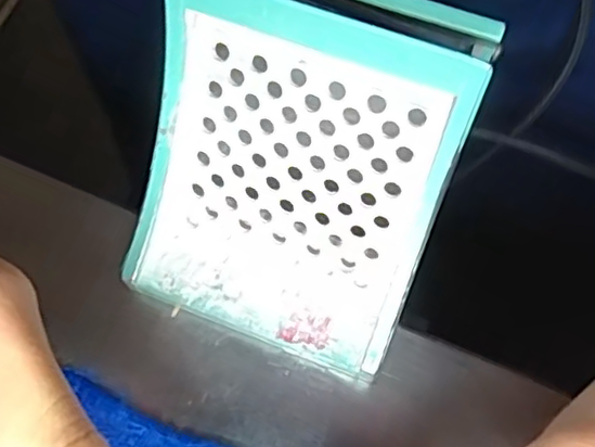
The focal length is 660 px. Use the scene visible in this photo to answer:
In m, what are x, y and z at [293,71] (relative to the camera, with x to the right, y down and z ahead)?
(-0.001, -0.036, 0.156)

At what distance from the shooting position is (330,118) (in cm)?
15.9

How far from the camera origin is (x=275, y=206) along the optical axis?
175 millimetres

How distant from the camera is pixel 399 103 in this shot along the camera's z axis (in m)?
0.15

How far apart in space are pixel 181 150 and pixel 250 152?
0.76 inches

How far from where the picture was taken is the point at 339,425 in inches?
7.01

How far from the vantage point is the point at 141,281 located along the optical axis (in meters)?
0.18

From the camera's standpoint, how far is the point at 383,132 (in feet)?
0.51

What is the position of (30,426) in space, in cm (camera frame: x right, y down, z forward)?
(-4.2, 3.2, 10.9)

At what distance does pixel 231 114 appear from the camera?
16.7cm

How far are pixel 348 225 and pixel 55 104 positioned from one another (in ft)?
0.91

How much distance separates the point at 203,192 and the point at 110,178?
0.26 meters

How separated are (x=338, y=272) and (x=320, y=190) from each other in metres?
0.02

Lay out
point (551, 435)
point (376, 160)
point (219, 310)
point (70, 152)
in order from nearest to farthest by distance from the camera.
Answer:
point (551, 435), point (376, 160), point (219, 310), point (70, 152)

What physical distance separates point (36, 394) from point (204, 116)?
3.21 inches

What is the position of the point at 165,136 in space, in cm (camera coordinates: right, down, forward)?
(-3.4, -2.3, 17.1)

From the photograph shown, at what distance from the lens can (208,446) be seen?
6.87 inches

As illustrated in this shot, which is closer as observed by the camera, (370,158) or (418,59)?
(418,59)

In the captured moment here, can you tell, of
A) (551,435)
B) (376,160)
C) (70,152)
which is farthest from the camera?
(70,152)

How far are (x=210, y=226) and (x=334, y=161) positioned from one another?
0.04 m

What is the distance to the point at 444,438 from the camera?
0.17m

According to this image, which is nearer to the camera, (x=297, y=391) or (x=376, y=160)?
(x=376, y=160)

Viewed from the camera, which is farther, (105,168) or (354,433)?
(105,168)
